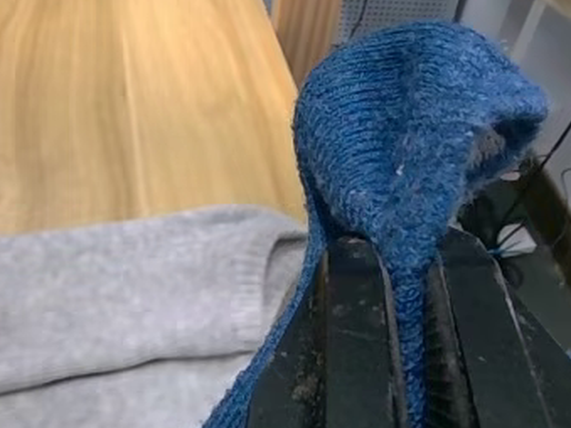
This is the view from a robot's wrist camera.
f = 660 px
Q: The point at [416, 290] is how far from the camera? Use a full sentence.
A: From the lens, the point at [416, 290] is about 8.5 cm away.
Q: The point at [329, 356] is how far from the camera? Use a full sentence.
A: From the lens, the point at [329, 356] is about 6.8 cm away.
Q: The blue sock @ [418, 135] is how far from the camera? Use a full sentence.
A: From the lens, the blue sock @ [418, 135] is about 9.3 cm away.
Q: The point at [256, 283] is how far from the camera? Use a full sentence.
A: From the lens, the point at [256, 283] is about 27.7 cm away.
